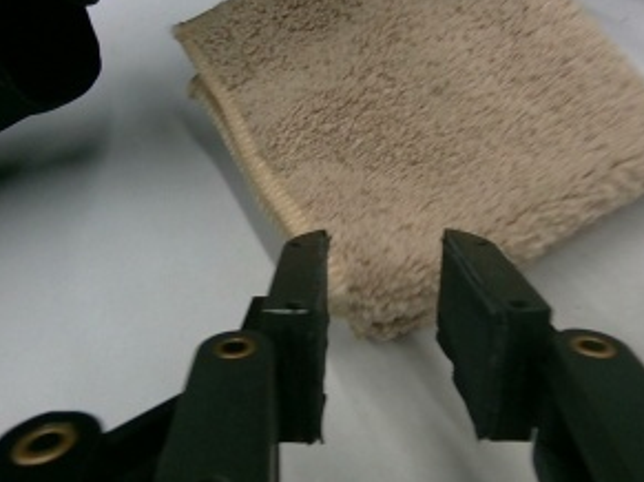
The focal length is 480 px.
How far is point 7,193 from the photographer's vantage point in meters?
0.214

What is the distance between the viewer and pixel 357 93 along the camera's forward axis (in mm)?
175

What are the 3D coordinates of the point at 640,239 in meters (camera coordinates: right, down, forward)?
(0.098, 0.000, 0.142)

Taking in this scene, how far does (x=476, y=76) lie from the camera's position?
16.6cm

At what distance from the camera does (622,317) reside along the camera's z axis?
13.0cm

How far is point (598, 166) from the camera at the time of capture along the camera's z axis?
0.461 ft

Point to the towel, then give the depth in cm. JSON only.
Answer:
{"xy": [430, 118], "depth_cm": 16.5}

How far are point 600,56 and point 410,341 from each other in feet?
0.390

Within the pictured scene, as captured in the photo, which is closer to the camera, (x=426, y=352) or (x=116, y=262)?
(x=426, y=352)

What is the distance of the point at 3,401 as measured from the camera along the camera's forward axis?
0.154 metres

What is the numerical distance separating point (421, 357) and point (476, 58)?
0.107 m

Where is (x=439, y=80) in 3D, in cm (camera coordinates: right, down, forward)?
(4.2, -5.7, 16.8)

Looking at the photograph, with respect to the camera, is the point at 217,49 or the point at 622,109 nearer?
the point at 622,109

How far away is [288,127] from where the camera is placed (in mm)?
175

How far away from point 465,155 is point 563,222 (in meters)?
0.037

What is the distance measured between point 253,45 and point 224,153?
45mm

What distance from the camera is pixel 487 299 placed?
0.250 ft

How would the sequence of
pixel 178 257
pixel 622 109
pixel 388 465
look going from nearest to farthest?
pixel 388 465 → pixel 622 109 → pixel 178 257
